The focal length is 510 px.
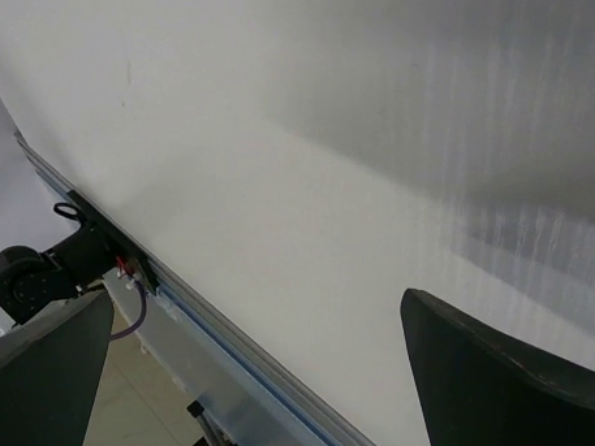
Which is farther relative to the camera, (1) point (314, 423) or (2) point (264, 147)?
(1) point (314, 423)

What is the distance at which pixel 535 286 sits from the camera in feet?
0.495

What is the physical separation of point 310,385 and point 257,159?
0.202 m

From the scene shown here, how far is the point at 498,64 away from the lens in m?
0.121

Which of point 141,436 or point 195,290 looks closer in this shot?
point 195,290

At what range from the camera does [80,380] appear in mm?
120

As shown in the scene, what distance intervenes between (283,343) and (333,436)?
3.83 inches

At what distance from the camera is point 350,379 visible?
30.1 cm

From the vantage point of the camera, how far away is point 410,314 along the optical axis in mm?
148

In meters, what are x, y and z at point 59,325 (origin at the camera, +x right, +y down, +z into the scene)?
(-0.054, 0.023, 0.109)

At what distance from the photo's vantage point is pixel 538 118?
0.397 ft

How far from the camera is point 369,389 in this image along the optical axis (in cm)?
28.8

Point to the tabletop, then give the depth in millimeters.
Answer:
(362, 118), 164 millimeters

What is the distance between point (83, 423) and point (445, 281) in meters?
0.124

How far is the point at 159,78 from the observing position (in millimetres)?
259

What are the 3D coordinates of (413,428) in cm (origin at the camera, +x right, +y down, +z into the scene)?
(6.2, 11.1, 27.5)

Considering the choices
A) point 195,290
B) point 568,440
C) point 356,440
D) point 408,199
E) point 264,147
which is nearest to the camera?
point 568,440

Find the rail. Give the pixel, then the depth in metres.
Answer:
[271,405], 0.472 metres

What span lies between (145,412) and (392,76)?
3010mm

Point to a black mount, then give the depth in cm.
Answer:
[37, 275], 53.5 cm
